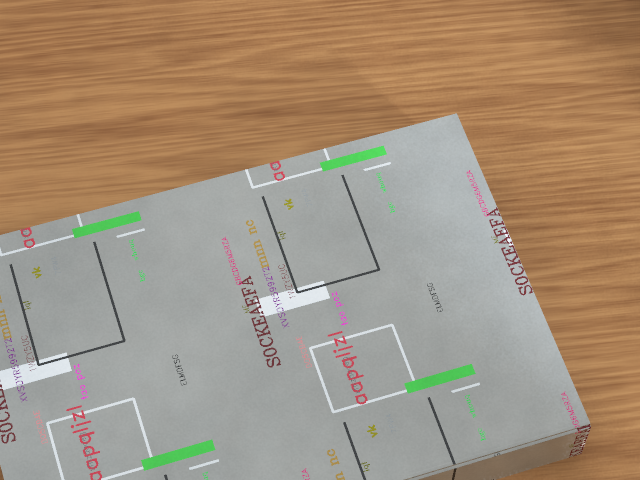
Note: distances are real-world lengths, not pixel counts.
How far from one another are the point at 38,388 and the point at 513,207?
0.625 ft

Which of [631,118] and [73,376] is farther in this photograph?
[631,118]

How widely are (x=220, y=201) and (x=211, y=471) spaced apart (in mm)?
104

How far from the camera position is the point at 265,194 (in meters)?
0.659

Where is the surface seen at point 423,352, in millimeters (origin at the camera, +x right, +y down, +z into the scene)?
(35, 39, 630)

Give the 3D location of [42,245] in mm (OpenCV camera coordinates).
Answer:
(-98, 2, 647)

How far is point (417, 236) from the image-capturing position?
652mm

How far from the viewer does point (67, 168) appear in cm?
69.1

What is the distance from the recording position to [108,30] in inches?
28.45

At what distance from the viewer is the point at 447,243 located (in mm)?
651

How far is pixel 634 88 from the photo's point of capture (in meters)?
0.714

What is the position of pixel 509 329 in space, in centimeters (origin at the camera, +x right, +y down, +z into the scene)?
(6.5, 3.1, 63.5)

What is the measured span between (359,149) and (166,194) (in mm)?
72

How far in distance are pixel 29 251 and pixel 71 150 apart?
6.2 cm

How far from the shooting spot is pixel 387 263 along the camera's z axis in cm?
64.6

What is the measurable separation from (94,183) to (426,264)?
0.132m

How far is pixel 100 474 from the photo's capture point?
0.605 m

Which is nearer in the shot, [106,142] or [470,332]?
[470,332]

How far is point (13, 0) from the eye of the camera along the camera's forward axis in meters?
0.729

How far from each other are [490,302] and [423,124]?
0.251 feet
